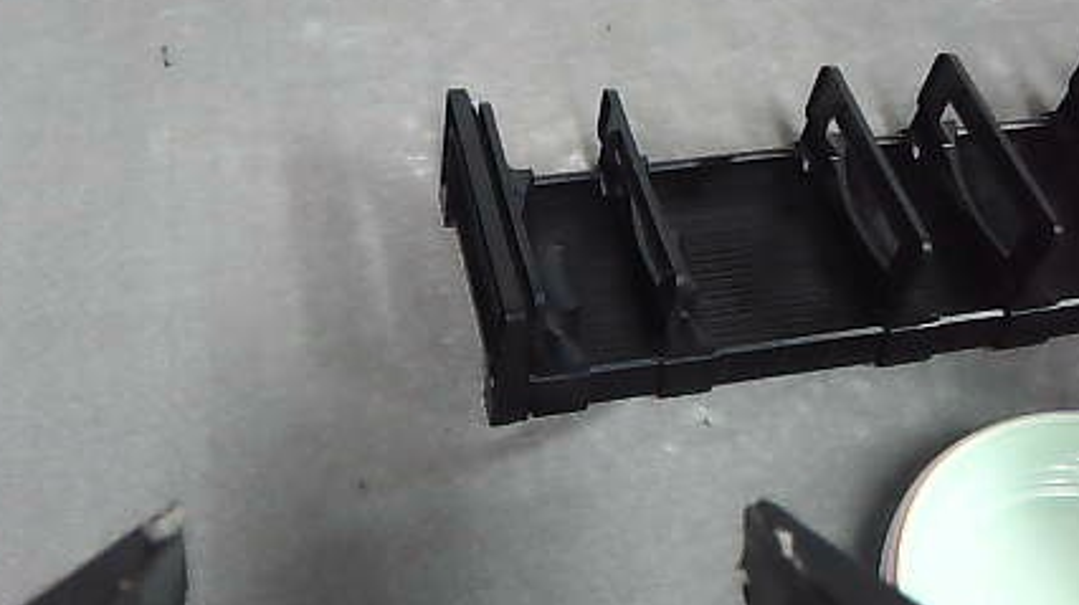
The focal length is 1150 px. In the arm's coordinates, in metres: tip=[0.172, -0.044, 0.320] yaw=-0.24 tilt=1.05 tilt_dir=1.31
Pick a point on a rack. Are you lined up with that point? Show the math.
Rack: pixel (857, 254)
Spot straight below the gripper: below the image
Gap right in the image ≈ 0.180 m
Gap up in the image ≈ 0.271 m
Image right, in the arm's axes = (cos(yaw), sin(yaw)) = (cos(-0.24), sin(-0.24)) = (0.971, -0.238)
Image up, in the arm's axes = (-sin(yaw), cos(yaw)) = (0.238, 0.971)
Move = gap right · image right + gap up · image up = 0.180 · (0.971, -0.238) + 0.271 · (0.238, 0.971) = (0.239, 0.220) m
New position = tip + move = (0.172, -0.044) + (0.239, 0.220) = (0.411, 0.176) m
Distance to move = √(0.239² + 0.220²) = 0.325 m
Lined up (within 0.02 m)? 0.325 ≥ 0.02, so no
